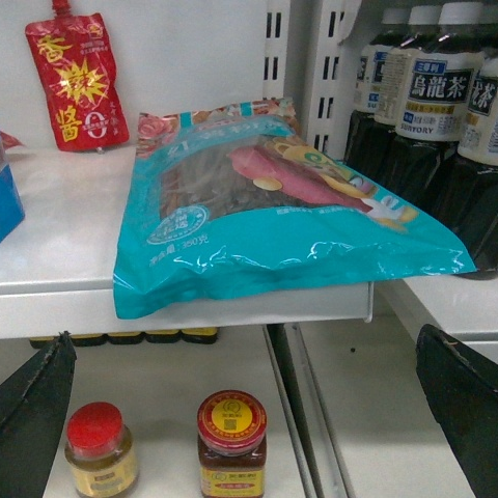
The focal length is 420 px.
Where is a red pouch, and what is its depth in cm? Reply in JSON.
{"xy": [77, 83], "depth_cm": 49.9}
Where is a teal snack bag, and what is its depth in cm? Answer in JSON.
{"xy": [279, 208], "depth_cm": 25.8}
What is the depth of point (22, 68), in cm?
50.5
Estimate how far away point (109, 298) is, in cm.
25.9
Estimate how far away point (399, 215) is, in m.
0.277
